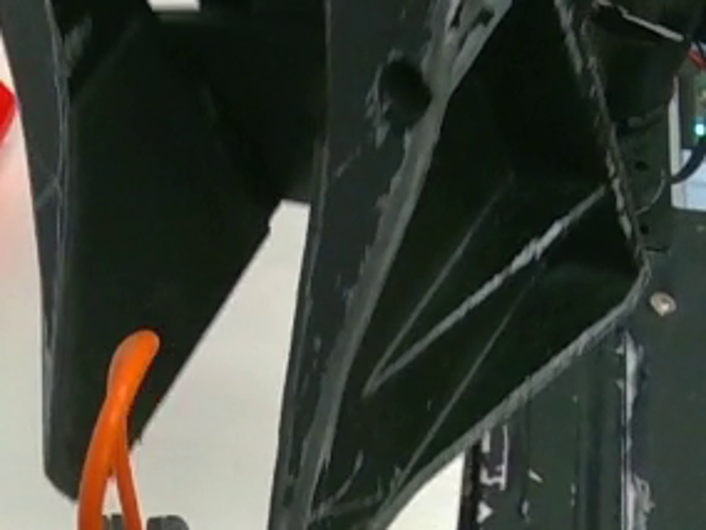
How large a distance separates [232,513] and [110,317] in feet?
0.872

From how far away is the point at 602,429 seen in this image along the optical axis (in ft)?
1.608

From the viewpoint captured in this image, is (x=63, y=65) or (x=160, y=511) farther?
(x=160, y=511)

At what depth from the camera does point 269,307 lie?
19.94 inches

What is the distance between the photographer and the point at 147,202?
19.9 cm

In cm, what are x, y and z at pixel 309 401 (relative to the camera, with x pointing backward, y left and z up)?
(-15.4, 0.7, -2.0)

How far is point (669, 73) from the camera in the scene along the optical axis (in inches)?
22.12

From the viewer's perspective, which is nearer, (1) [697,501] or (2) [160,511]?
(2) [160,511]

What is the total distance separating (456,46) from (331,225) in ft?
0.091

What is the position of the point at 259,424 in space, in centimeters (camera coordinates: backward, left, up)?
(-46.9, 4.2, -7.0)

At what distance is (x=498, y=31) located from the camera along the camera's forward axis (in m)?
0.158

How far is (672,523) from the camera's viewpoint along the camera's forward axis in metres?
0.466

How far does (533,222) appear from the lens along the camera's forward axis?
0.176 metres

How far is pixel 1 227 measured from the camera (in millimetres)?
514

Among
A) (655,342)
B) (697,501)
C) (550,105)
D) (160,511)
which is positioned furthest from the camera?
(655,342)

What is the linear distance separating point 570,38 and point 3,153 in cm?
43.8

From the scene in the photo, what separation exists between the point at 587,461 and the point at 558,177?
0.327m
